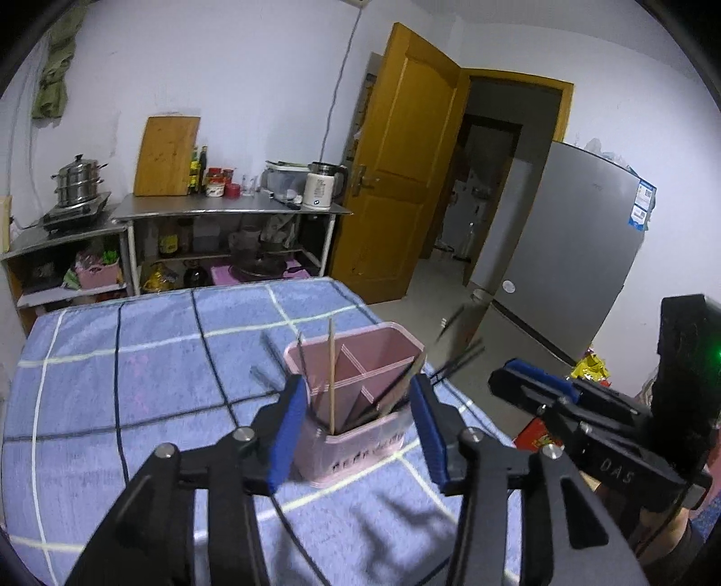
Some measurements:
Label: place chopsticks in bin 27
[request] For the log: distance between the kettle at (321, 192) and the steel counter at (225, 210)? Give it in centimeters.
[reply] 47.0
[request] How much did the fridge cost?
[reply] Can't tell from the photo.
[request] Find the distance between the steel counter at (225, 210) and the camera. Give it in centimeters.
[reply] 102.3
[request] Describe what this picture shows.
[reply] A gripper with blue-tipped fingers is near a pink divided holder with sticks in it on a blue checked tablecloth, in a kitchen with a metal counter, an open wooden door and a grey fridge.
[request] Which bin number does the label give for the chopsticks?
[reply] Bin 27.
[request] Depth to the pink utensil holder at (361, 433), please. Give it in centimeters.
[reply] 22.9
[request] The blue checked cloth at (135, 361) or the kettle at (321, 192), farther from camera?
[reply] kettle
